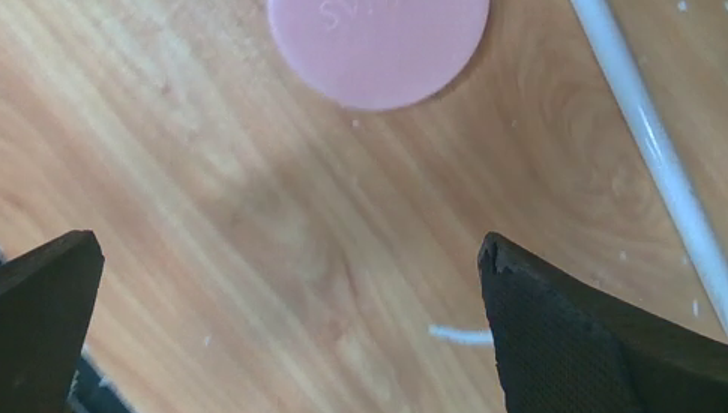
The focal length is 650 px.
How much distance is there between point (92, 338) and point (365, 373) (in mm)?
89

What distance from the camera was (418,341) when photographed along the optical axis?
197 mm

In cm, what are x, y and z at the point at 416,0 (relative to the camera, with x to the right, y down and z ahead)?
(1.3, -5.0, 15.5)

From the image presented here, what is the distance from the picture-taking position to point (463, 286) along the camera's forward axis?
0.191 metres

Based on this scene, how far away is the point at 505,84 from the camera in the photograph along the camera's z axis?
0.175 m

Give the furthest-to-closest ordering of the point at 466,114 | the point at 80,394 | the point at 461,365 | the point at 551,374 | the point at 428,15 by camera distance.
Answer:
the point at 80,394
the point at 461,365
the point at 466,114
the point at 428,15
the point at 551,374

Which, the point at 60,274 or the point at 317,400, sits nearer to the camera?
the point at 60,274

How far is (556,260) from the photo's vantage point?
187 mm

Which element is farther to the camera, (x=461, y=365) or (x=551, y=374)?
(x=461, y=365)

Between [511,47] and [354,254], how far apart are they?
72 mm

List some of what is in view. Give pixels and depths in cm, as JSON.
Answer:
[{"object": "white stick", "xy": [646, 123], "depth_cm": 17.2}]

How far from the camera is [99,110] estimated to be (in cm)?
18.5

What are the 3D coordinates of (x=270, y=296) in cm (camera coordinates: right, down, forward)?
(-2.9, 2.7, 19.7)

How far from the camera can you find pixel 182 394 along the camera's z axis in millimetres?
209

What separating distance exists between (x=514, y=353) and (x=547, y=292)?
0.90 inches

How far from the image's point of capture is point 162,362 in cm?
20.6

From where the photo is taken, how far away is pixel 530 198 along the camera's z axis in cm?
18.3

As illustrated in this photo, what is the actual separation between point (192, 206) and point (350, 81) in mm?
65
